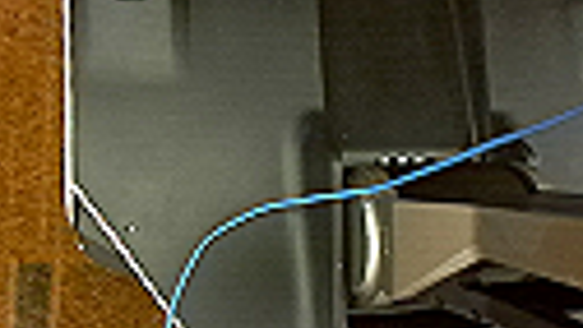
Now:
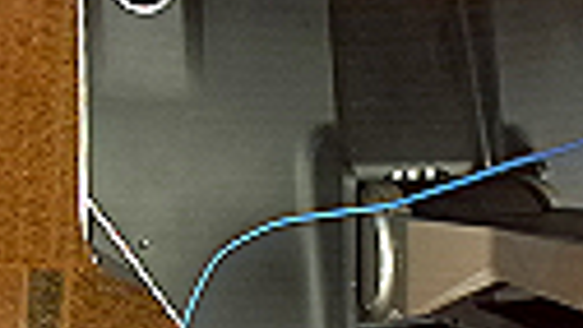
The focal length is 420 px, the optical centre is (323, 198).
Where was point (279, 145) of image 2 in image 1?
[267, 131]
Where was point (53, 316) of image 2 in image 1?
[42, 307]
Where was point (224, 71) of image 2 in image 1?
[211, 56]
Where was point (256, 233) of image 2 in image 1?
[242, 219]
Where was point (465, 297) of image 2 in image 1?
[448, 278]
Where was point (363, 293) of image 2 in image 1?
[350, 279]
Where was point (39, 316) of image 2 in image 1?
[28, 307]
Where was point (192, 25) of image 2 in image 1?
[177, 7]
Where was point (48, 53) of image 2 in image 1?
[36, 43]
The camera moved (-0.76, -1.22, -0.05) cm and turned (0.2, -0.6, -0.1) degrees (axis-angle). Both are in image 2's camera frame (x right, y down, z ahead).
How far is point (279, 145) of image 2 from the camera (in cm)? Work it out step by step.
In image 1: (267, 131)
Lens distortion: small
Without the rotation = (267, 131) rotated by (-0.2, 0.6, 0.1) degrees = (272, 132)
Shift in y = 132 - 145 = -13 px
Pixels from centre = 132 - 198 = -66 px
Depth = (focal length * move down - pixels from centre * move ahead) / shift = (420 * (-1.22) - (-66) * (-0.05)) / (-13) = (-512.4 - 3.3) / (-13) = -515.7 / (-13) = 39.7 cm
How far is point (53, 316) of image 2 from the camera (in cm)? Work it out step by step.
In image 1: (42, 307)
Lens distortion: small
Without the rotation = (42, 307) rotated by (-0.2, 0.6, 0.1) degrees = (48, 307)
Shift in y = 307 - 316 = -9 px, too small to triangulate
Estimated depth ≈ 63.0 cm
